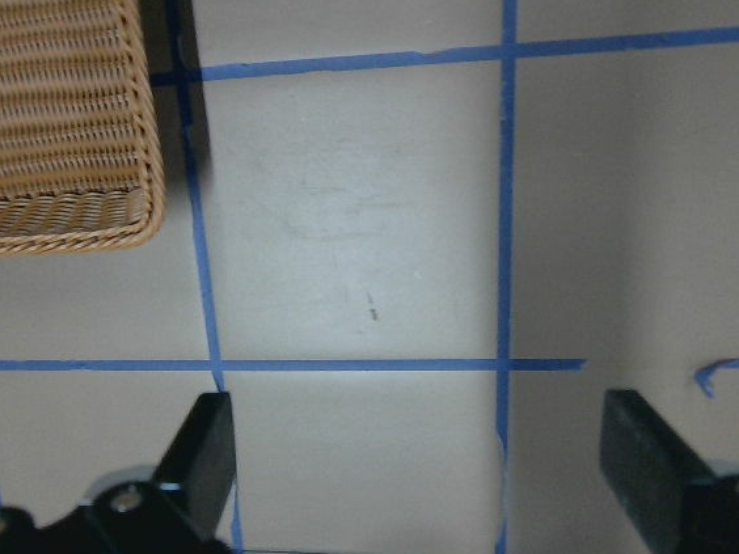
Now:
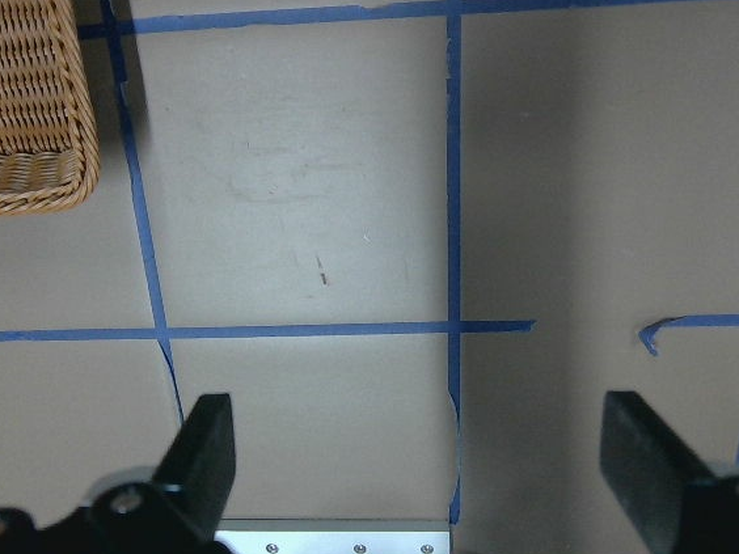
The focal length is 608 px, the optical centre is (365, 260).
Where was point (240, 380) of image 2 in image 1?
[288, 413]
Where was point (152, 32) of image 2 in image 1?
[218, 79]
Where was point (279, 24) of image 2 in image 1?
[337, 71]
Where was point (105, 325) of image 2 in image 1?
[163, 356]
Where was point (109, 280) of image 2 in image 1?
[168, 313]
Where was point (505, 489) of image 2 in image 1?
[555, 532]
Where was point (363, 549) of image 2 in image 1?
out of view
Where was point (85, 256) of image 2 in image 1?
[147, 289]
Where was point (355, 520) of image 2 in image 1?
out of view
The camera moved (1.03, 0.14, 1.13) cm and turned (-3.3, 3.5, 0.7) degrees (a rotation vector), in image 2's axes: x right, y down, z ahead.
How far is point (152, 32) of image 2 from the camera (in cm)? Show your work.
Match in image 1: (218, 79)
Lens distortion: small
Corrected for the turn = (218, 79) rotated by (3.3, -3.5, -0.7) degrees = (172, 39)
Shift in x = 172 - 152 = 20 px
Pixels from centre = 172 - 365 = -193 px
Depth = (focal length · move right - pixels from centre · move ahead) / shift = (608 · 1.03 - (-193) · 1.13) / 20 = (626.24 - (-218.09)) / 20 = 844.33 / 20 = 42.2 cm
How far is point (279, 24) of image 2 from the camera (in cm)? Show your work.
Match in image 1: (337, 71)
Lens distortion: small
Corrected for the turn = (337, 71) rotated by (3.3, -3.5, -0.7) degrees = (296, 31)
Shift in x = 296 - 279 = 17 px
Pixels from centre = 296 - 365 = -69 px
Depth = (focal length · move right - pixels from centre · move ahead) / shift = (608 · 1.03 - (-69) · 1.13) / 17 = (626.24 - (-77.97)) / 17 = 704.21 / 17 = 41.4 cm
